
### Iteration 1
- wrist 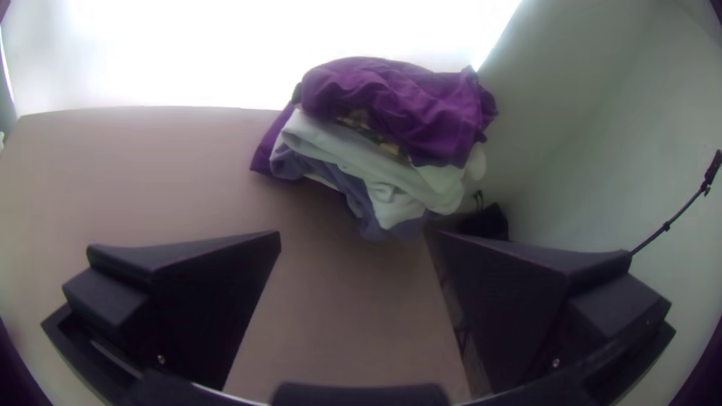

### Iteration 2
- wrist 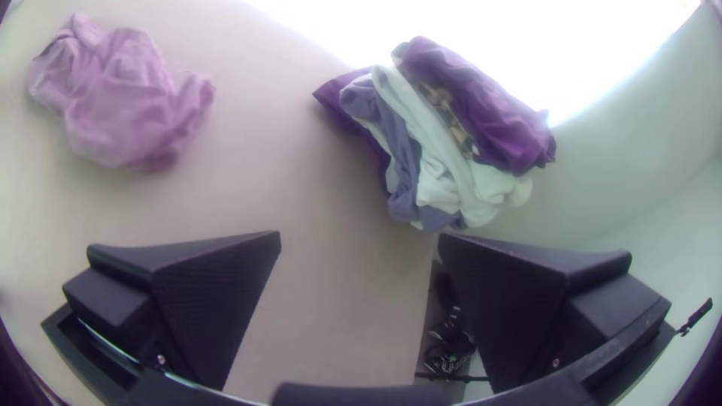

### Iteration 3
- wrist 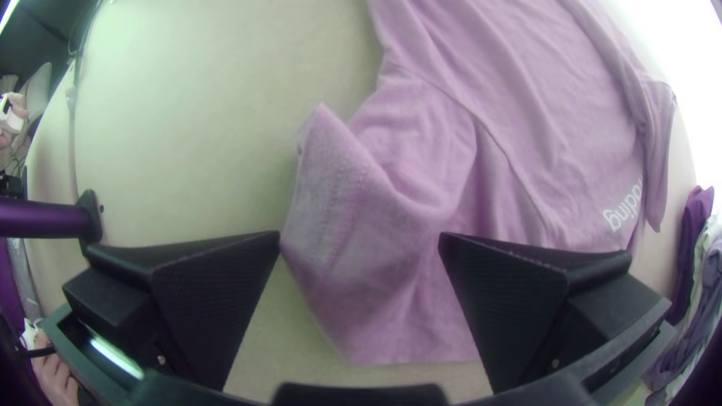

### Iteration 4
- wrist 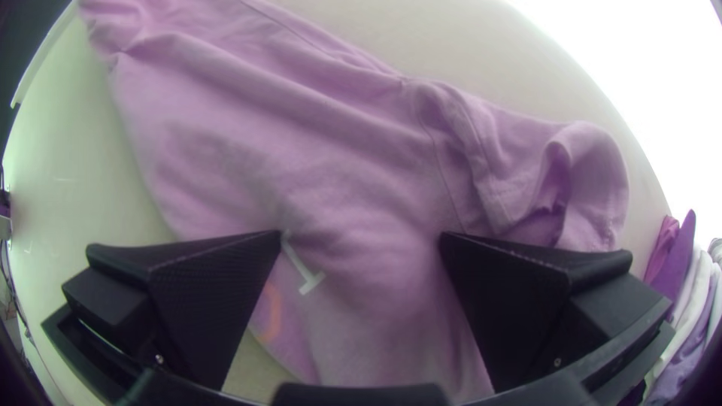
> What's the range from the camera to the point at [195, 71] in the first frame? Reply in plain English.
Depth: 0.537 m.
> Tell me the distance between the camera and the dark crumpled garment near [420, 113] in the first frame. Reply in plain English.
The dark crumpled garment near [420, 113] in the first frame sits about 0.285 m away.
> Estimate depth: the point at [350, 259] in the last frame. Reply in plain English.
I'd estimate 0.094 m.
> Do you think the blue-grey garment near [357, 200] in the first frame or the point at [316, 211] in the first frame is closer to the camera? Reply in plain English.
The nearer one is the blue-grey garment near [357, 200] in the first frame.
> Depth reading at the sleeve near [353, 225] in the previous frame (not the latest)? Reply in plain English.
Close to 0.085 m.
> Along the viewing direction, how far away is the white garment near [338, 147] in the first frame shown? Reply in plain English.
I'd say 0.314 m.
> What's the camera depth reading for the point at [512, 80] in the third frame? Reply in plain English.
I'd estimate 0.135 m.
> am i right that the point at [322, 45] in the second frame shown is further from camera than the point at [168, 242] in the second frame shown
Yes
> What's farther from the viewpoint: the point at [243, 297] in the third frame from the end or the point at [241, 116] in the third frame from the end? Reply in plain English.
The point at [241, 116] in the third frame from the end.
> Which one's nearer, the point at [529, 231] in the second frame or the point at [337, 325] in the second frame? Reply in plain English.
The point at [337, 325] in the second frame, I think.
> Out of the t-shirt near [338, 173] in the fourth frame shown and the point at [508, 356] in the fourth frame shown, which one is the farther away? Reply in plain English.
Looks like the t-shirt near [338, 173] in the fourth frame shown.
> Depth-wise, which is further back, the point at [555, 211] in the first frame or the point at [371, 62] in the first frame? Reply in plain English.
It's the point at [555, 211] in the first frame.
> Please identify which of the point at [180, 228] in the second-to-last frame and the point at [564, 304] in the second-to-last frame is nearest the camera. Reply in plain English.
That's the point at [564, 304] in the second-to-last frame.
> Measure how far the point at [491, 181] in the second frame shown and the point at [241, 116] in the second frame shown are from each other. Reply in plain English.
Close to 0.339 m.
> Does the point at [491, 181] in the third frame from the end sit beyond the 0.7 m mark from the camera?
No
